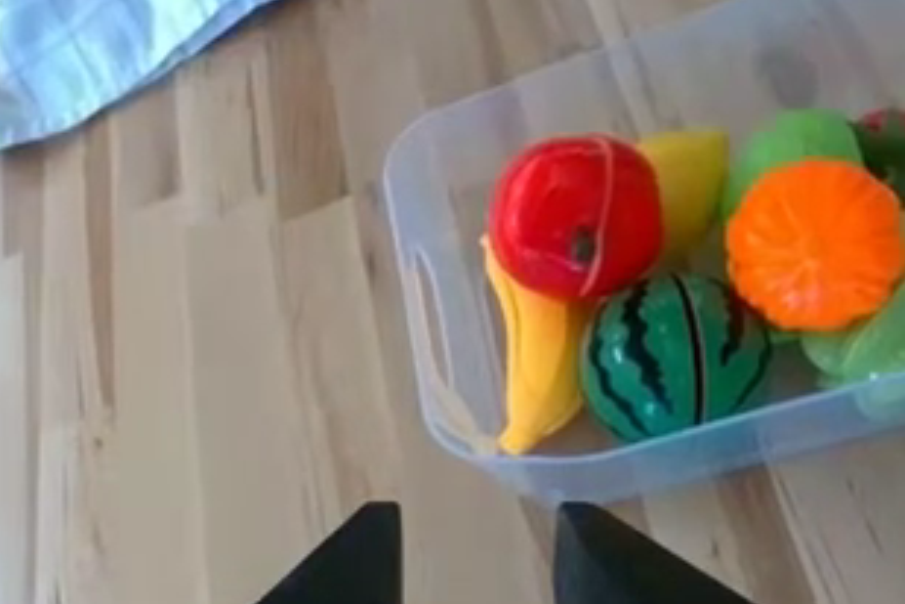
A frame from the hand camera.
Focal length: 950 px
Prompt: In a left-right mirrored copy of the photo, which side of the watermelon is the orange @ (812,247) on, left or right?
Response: left

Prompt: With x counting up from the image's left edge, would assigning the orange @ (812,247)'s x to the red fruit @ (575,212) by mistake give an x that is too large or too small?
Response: too large

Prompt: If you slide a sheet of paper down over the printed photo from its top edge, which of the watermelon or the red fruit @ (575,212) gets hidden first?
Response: the red fruit

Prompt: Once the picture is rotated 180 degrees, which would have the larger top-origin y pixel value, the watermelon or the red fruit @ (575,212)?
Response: the red fruit

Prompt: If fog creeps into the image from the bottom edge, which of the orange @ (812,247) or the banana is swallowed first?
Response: the banana

